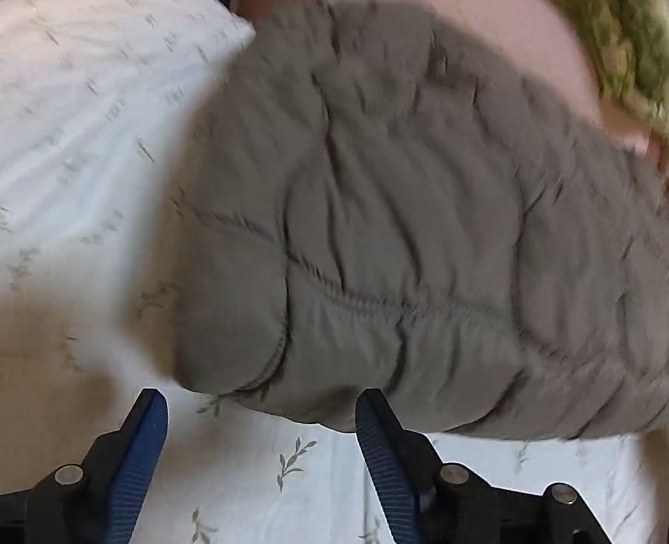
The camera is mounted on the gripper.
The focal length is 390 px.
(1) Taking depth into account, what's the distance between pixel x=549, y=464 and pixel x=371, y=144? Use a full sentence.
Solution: The vector from pixel x=549, y=464 to pixel x=371, y=144 has a length of 249 mm.
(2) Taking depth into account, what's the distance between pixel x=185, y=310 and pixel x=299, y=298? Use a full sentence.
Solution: The vector from pixel x=185, y=310 to pixel x=299, y=298 has a length of 38 mm.
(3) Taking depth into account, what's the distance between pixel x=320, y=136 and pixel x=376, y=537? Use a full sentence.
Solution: The vector from pixel x=320, y=136 to pixel x=376, y=537 has a length of 190 mm.
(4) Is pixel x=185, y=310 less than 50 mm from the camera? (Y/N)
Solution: N
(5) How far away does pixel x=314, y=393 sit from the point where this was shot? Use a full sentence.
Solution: Measured from the camera, pixel x=314, y=393 is 138 mm away.
